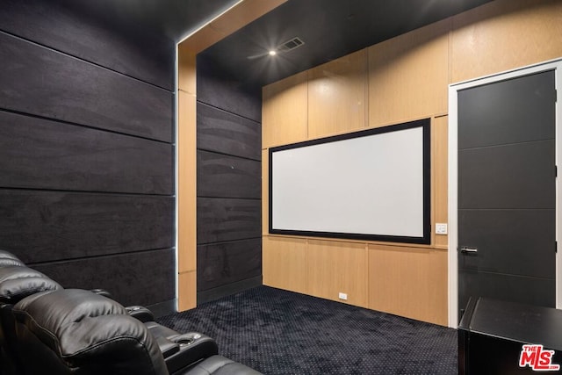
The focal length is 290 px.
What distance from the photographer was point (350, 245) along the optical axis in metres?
3.83

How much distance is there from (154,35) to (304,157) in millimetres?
2423

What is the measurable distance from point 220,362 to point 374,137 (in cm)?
301

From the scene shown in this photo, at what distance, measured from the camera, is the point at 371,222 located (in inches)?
143

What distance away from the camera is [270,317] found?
11.2ft

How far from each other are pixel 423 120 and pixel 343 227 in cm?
161

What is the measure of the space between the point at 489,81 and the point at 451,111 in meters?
0.41

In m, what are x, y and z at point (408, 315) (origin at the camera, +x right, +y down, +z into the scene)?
(1.46, 1.46, 3.33)

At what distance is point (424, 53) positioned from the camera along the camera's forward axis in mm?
3289

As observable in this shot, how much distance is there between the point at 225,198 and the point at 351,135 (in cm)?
196

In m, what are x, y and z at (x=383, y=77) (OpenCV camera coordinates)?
(1.25, -1.35, 3.59)

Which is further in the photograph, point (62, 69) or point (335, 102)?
point (335, 102)

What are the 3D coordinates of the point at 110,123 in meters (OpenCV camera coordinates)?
(-1.73, -0.65, 2.96)

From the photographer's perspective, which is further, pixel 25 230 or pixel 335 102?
pixel 335 102

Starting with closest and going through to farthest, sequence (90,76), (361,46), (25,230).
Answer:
(25,230), (90,76), (361,46)

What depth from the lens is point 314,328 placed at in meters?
3.09

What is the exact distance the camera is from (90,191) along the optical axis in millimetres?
2801

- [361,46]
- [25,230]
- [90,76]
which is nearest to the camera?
[25,230]

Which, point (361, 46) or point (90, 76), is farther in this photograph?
point (361, 46)

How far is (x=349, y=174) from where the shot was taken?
3.85 m

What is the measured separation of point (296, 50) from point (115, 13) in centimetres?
203

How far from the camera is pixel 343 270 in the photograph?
3.88 meters

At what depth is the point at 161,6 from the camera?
292 centimetres
